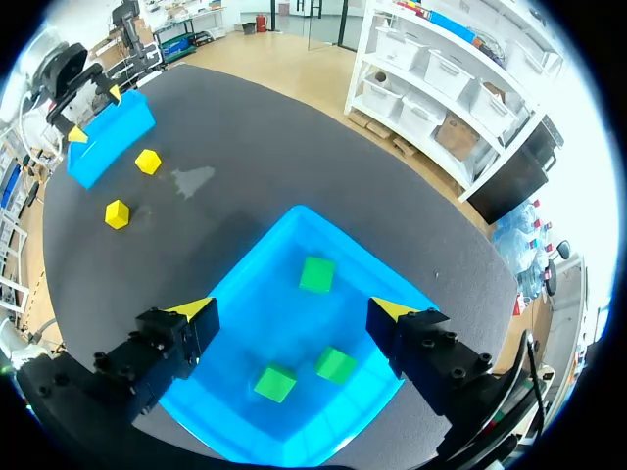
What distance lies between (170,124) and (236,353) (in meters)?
0.43

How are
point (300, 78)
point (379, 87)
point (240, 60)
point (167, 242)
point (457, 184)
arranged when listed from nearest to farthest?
point (167, 242), point (379, 87), point (457, 184), point (300, 78), point (240, 60)

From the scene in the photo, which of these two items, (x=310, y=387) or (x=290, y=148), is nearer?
(x=310, y=387)

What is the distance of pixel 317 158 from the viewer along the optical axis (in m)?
0.29

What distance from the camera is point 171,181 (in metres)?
0.27

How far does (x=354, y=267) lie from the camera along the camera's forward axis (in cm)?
19.1

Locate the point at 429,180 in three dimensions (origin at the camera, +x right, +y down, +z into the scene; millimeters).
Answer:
(889, -335, 1213)

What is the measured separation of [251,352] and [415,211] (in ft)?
0.91

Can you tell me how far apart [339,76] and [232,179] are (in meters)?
2.11

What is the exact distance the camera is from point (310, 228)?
0.18 meters

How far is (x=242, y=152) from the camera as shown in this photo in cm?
29.5

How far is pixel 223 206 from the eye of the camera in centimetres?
25.7

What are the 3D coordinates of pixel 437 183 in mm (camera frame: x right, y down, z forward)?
(959, -320, 1210)

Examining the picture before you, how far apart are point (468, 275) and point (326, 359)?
9.46 inches

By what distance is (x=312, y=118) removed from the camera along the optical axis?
332 mm

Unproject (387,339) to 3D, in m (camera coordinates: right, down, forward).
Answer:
(0.040, 0.052, 0.081)

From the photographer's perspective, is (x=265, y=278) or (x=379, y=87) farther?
(x=379, y=87)

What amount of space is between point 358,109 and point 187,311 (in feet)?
5.26

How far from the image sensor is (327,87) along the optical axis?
1.57 m

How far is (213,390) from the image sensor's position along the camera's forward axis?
0.16 m

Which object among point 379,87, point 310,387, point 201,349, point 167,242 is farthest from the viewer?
point 379,87

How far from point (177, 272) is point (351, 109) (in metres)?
1.61

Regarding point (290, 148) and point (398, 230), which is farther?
point (290, 148)
